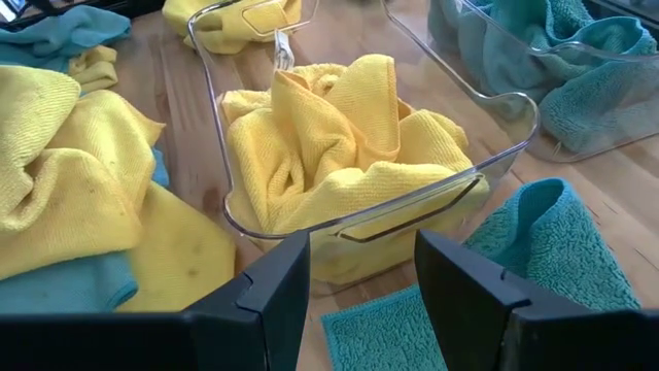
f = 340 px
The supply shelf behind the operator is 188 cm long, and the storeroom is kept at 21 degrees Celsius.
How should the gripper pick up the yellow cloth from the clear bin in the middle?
Pinch a raised fold near the top of the cloth and lift it straight up, keeping the fingers clear of the bin walls.
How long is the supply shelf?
188 cm
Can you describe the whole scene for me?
A dark two-fingered gripper is above a wooden surface scattered with yellow and blue-green cloths. A clear plastic bin in the middle holds yellow cloth, and another clear bin at the upper right holds blue-green cloth. More cloths lie loose, including a pile on the left and a teal one on the right.
Relative to my fingertips, how far to the side is the teal towel at (x=535, y=247) in inches?
4.3 inches right
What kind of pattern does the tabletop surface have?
Wood grain
